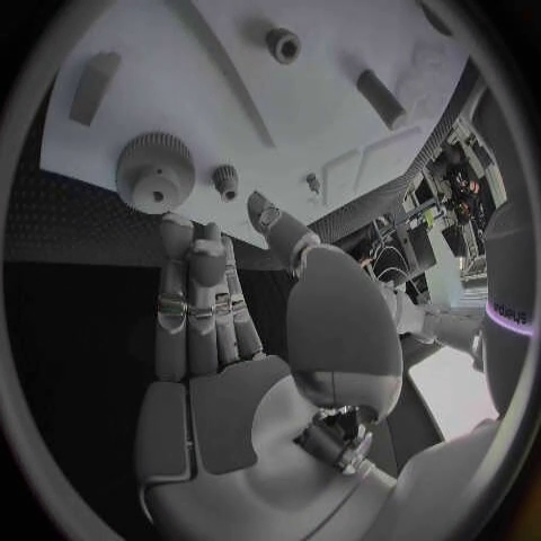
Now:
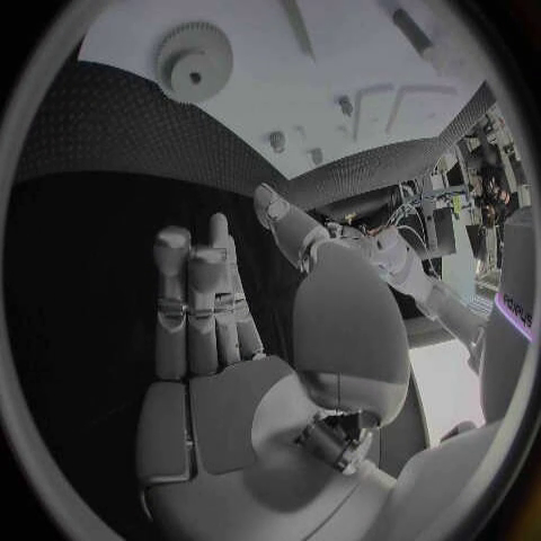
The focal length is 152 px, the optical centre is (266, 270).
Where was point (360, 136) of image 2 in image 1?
[329, 201]
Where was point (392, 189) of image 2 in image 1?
[367, 227]
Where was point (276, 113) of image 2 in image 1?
[246, 204]
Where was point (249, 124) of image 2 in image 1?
[220, 218]
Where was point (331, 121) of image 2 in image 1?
[300, 197]
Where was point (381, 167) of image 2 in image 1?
[353, 215]
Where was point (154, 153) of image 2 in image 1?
[132, 251]
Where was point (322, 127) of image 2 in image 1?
[292, 204]
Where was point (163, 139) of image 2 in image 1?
[139, 239]
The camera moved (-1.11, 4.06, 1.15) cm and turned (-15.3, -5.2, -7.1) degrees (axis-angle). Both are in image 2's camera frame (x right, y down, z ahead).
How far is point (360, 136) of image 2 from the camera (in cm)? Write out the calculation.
In image 1: (329, 201)
Lens distortion: too large to triangulate
Depth ≈ 19.9 cm
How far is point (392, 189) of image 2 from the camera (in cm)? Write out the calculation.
In image 1: (367, 227)
Lens distortion: too large to triangulate
Depth ≈ 96.0 cm
